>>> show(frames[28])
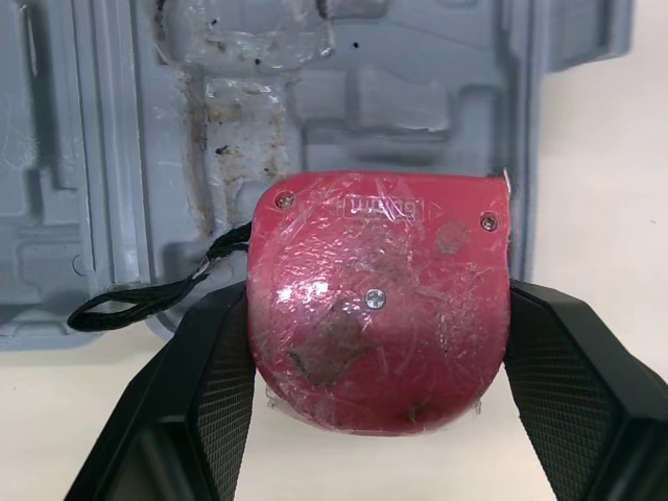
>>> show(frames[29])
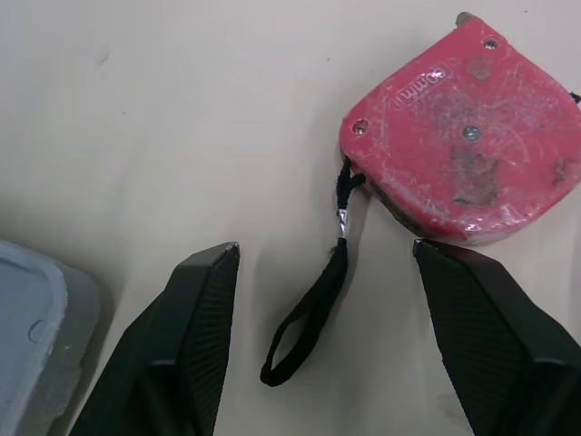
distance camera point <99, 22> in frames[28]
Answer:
Roughly 116 mm.
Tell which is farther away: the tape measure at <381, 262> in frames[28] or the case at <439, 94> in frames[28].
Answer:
The case.
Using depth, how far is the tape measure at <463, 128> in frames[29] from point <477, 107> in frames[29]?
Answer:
Roughly 7 mm in a straight line.
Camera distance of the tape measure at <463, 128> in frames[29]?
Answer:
The camera is 97 mm from the tape measure at <463, 128> in frames[29].
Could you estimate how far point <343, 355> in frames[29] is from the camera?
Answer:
I'd say 98 mm.
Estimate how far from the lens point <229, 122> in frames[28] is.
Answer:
Depth: 128 mm.
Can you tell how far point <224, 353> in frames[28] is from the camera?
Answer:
Looks like 73 mm.
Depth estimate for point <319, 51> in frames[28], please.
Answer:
Around 126 mm.
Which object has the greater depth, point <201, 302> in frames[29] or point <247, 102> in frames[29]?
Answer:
The more distant is point <247, 102> in frames[29].
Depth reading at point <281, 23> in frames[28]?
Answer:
Roughly 126 mm.
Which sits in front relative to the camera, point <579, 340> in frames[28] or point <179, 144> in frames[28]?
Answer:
That would be point <579, 340> in frames[28].
